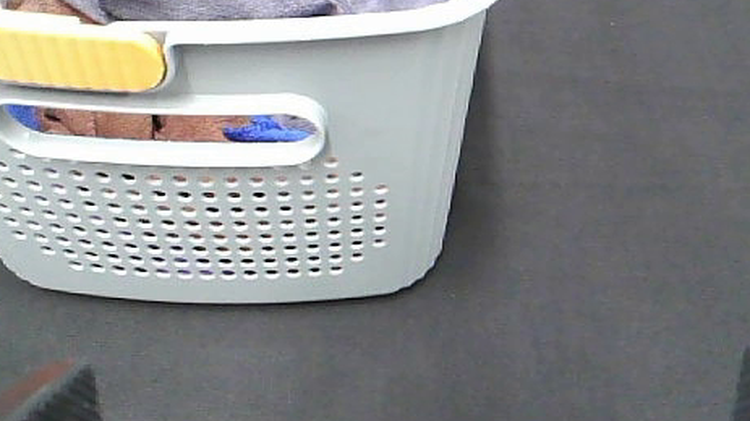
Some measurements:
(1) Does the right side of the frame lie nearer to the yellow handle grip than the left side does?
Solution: no
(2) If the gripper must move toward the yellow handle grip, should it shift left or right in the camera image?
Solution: left
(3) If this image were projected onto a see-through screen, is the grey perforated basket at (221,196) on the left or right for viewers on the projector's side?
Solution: left
